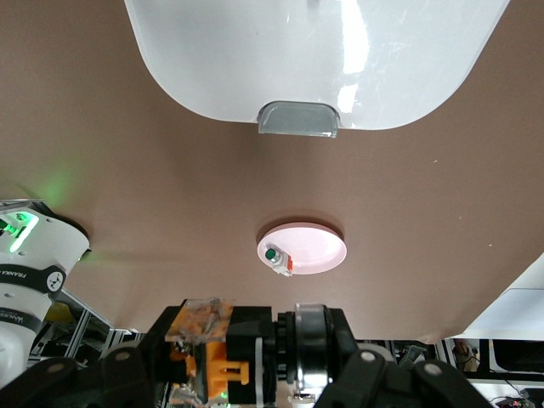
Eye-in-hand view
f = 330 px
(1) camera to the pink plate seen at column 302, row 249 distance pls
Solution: 69.1cm
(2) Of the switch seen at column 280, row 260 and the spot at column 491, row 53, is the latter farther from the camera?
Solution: no
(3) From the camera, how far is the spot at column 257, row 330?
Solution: 12.2cm
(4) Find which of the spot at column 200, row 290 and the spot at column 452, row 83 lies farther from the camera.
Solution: the spot at column 200, row 290
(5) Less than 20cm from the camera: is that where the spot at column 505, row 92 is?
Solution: no
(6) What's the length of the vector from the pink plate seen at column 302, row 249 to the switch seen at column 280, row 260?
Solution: 5.2cm
